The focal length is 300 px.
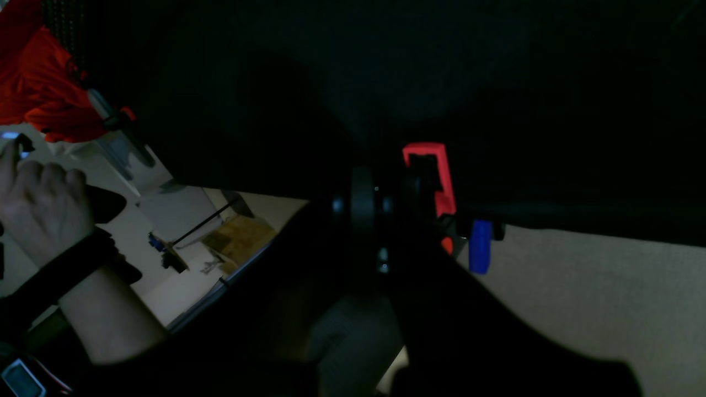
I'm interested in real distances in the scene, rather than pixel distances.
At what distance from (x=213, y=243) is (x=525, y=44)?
2113 millimetres

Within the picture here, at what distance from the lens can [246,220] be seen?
221.1cm

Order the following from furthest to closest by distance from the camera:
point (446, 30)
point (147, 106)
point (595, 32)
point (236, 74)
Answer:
point (147, 106) > point (236, 74) > point (446, 30) > point (595, 32)

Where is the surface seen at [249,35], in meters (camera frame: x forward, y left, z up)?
(0.248, 0.091, 0.138)

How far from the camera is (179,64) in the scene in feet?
1.143

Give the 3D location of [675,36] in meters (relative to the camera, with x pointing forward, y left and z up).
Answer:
(0.102, -0.110, 0.058)

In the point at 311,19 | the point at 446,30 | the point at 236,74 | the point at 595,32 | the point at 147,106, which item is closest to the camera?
the point at 595,32

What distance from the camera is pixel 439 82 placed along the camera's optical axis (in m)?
0.169

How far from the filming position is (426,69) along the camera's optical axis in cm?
16.9

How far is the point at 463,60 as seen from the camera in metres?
0.154

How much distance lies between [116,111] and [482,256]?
686mm

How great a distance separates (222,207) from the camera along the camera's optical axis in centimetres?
237.0

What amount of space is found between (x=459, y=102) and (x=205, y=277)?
93.88 inches

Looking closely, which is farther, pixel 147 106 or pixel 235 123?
pixel 147 106

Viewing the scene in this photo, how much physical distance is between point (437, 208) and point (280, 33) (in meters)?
0.175

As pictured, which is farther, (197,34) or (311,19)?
(197,34)

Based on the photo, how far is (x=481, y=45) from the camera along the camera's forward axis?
144mm

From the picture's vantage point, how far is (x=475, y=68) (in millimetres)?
153

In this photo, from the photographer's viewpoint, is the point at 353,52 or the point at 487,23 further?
the point at 353,52

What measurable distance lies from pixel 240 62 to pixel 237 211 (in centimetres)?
226.7

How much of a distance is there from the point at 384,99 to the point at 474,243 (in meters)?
0.166

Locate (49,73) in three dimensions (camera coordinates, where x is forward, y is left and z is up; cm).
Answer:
(63.8, 67.3, 27.9)

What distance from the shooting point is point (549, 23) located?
4.83 inches
